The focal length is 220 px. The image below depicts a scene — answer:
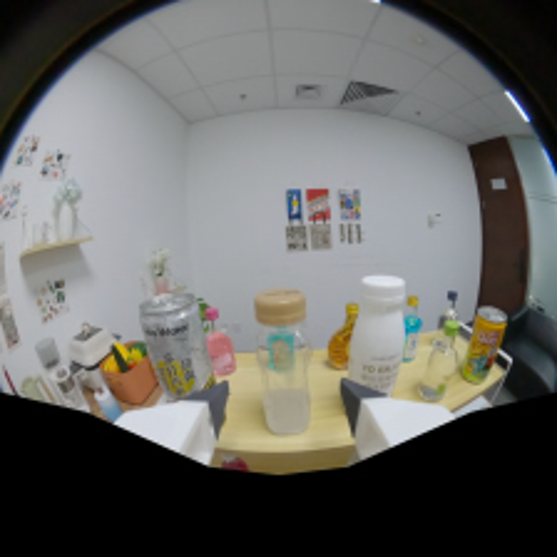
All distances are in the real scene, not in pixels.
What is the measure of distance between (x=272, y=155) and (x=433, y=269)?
207.9 centimetres

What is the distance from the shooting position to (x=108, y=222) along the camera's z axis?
86.1 centimetres

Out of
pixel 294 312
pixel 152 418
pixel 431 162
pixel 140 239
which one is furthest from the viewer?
pixel 431 162

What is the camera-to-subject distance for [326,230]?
192.5 cm

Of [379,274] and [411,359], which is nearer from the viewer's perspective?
[411,359]

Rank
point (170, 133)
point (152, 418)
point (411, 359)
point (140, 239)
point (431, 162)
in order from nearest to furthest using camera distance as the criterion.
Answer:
1. point (152, 418)
2. point (411, 359)
3. point (140, 239)
4. point (170, 133)
5. point (431, 162)

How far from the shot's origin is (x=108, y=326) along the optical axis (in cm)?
84.5

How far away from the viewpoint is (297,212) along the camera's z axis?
1903 mm

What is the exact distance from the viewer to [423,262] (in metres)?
1.952

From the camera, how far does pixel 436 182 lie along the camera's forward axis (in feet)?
5.781

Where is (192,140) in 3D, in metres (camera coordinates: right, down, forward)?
(-0.885, -1.440, 1.765)

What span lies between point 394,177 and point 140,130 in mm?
2273

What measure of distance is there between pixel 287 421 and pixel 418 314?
2.486 m

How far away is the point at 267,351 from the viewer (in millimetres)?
161

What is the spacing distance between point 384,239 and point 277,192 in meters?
1.120

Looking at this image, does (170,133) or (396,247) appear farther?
(396,247)

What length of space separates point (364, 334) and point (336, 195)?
194.0 cm

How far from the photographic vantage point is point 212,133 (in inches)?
68.91

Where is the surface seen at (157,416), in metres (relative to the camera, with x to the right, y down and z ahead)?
(-0.053, 0.060, 0.069)

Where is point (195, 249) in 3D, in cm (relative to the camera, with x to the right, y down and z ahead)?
(-81.0, -29.3, 199.3)

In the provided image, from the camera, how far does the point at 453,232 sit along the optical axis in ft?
6.116

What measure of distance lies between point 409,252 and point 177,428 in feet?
7.720

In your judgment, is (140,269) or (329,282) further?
(329,282)
